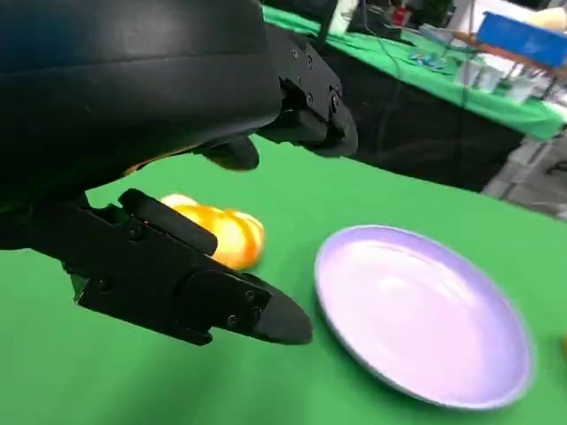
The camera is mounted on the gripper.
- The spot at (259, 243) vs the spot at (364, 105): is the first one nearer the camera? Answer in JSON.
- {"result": true}
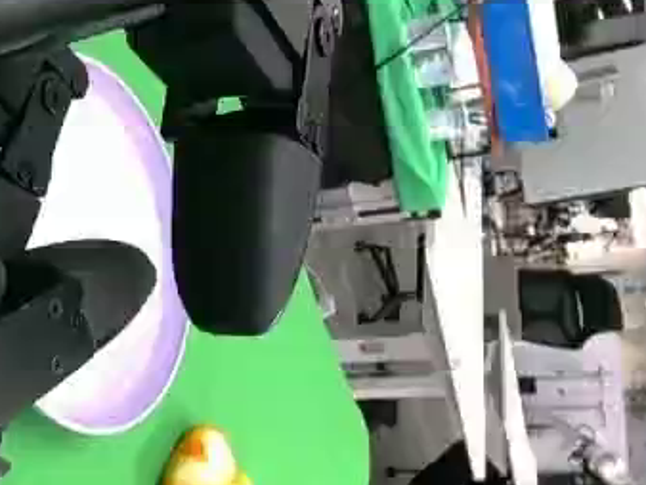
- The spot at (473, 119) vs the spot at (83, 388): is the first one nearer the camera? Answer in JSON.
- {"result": false}
